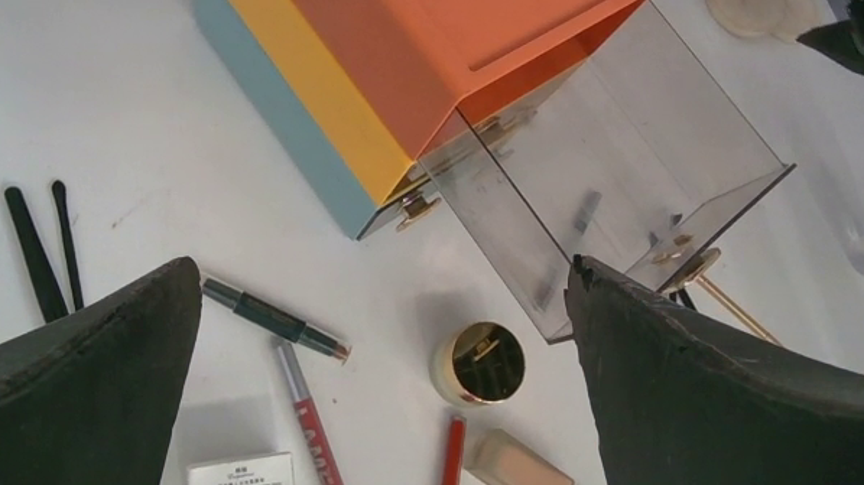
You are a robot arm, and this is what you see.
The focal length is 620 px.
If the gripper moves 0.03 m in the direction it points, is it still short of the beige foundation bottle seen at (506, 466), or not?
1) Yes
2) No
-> 1
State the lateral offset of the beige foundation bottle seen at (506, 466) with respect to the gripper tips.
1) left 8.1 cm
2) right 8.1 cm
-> 2
